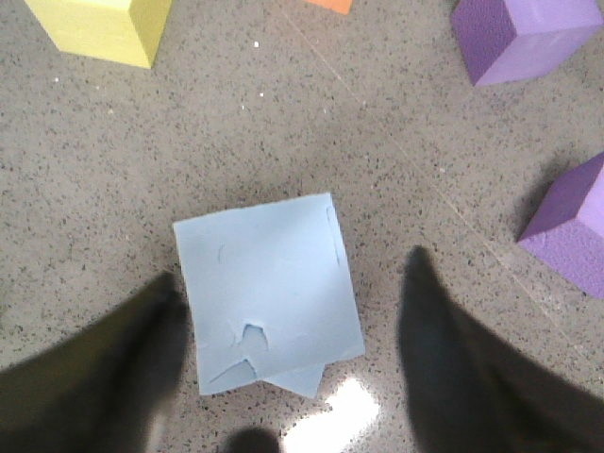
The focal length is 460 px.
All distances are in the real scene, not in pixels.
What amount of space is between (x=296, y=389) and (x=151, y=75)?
0.734ft

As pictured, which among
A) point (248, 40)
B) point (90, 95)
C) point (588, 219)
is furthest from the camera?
point (248, 40)

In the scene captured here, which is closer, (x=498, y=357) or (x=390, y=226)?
(x=498, y=357)

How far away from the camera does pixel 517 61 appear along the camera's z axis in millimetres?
310

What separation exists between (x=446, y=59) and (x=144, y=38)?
209 millimetres

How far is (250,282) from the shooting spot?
0.163 m

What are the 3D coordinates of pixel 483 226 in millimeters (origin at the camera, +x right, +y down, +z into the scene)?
(119, 14, 305)

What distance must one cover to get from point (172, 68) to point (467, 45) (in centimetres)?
20.8

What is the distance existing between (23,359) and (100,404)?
0.737 ft

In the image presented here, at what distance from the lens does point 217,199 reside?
0.965ft

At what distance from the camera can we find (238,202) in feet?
0.967

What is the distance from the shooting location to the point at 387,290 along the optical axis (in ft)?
0.944

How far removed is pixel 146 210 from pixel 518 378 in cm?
25.2

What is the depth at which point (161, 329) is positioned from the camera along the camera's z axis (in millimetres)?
98

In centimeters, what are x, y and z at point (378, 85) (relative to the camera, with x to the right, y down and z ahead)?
(5.4, -8.5, 32.9)

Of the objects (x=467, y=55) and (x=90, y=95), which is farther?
(x=467, y=55)

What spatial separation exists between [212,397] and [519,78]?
297mm

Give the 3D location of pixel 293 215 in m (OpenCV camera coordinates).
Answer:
(-0.004, 0.004, 0.172)

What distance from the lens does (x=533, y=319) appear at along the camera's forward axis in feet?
0.952

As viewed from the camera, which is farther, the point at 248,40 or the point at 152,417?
the point at 248,40

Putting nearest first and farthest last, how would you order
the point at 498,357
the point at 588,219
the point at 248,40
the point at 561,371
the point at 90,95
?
the point at 498,357 → the point at 588,219 → the point at 561,371 → the point at 90,95 → the point at 248,40

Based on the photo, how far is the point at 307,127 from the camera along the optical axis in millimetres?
314

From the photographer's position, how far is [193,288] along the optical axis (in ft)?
0.526
